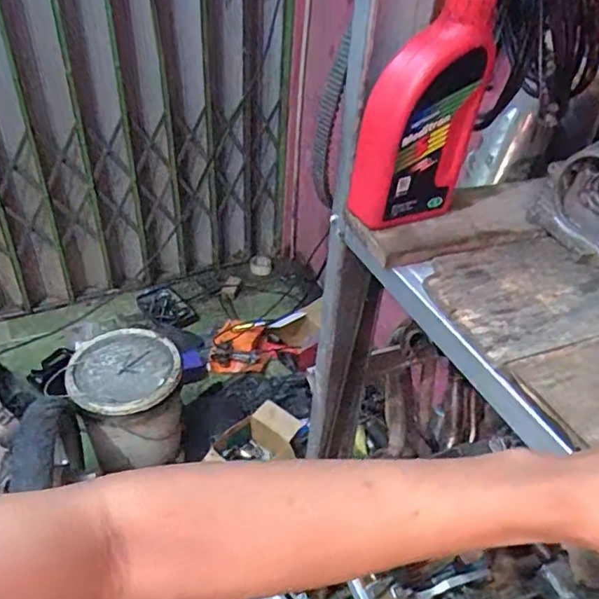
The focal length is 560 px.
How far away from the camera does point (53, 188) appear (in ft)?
6.23

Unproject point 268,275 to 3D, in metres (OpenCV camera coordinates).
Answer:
(-0.128, -0.096, 2.277)

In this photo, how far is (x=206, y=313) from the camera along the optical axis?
2.06m

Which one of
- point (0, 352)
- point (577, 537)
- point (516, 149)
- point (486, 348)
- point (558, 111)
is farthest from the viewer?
point (0, 352)

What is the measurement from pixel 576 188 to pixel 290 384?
1.19m

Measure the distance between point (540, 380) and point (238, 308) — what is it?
5.162 ft

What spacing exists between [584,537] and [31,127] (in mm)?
1803

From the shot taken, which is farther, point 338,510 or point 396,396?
point 396,396

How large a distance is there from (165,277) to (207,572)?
6.342 ft

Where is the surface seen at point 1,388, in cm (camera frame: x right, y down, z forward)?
(-94.6, 28.3, 172.6)

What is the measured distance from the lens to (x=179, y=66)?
5.143ft

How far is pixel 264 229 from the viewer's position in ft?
7.31

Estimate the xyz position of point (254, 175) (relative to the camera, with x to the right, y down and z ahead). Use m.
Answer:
(-0.167, -0.455, 2.063)

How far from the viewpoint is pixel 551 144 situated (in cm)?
87.4

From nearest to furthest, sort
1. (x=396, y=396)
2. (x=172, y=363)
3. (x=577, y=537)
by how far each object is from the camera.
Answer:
(x=577, y=537)
(x=396, y=396)
(x=172, y=363)

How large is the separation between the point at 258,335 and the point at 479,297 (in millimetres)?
1411

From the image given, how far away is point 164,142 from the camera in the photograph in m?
1.83

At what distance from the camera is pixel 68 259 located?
2061mm

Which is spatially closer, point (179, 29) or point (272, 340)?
point (179, 29)

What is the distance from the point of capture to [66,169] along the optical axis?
1853 mm

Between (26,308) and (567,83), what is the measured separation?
197.3 cm

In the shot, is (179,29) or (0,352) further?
(0,352)

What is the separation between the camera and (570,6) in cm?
56.8
